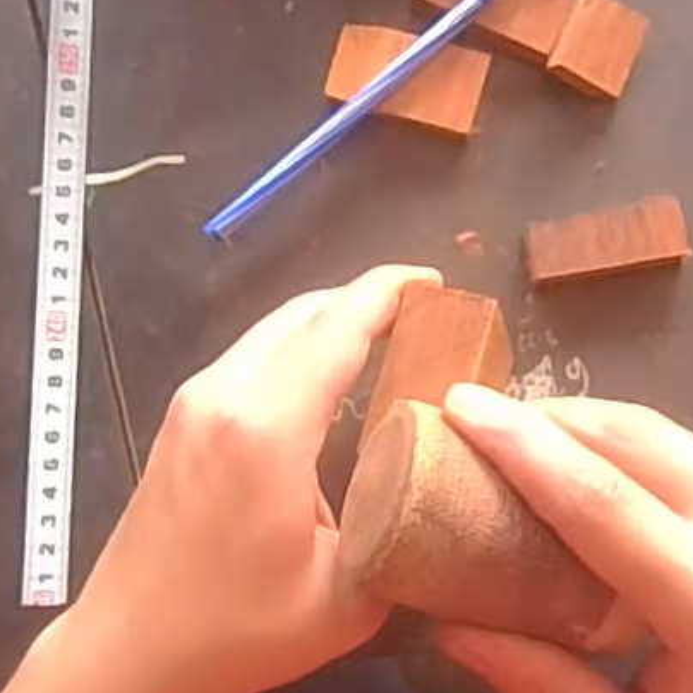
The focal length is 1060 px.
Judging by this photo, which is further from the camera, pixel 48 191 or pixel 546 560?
pixel 48 191

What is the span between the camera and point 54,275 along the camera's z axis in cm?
38.9

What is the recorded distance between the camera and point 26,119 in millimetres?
394

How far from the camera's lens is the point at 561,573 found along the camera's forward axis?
0.258m

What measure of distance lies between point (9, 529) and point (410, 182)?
0.190m

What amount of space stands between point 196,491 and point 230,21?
19.3 centimetres

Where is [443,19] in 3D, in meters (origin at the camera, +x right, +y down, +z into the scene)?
(0.034, -0.116, 0.375)

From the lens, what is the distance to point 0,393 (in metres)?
0.386

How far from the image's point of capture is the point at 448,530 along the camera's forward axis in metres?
0.252

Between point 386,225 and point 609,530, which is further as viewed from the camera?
point 386,225

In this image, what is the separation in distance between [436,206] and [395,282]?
0.253ft

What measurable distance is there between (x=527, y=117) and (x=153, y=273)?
148 millimetres

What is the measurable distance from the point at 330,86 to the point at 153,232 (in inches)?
3.29

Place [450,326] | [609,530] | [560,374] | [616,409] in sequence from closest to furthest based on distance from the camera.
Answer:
[609,530]
[616,409]
[450,326]
[560,374]

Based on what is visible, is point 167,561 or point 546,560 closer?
point 546,560

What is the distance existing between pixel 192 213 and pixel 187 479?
131mm

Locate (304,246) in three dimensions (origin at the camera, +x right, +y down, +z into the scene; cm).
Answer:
(-1.5, -3.7, 38.8)

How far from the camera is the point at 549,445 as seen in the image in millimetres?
254

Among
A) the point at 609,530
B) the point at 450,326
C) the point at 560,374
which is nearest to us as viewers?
the point at 609,530

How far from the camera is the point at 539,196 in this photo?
1.261 feet

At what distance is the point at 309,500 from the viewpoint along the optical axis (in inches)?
11.46

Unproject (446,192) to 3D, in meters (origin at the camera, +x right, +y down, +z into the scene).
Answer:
(0.037, -0.056, 0.386)

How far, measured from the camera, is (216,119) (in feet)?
1.289
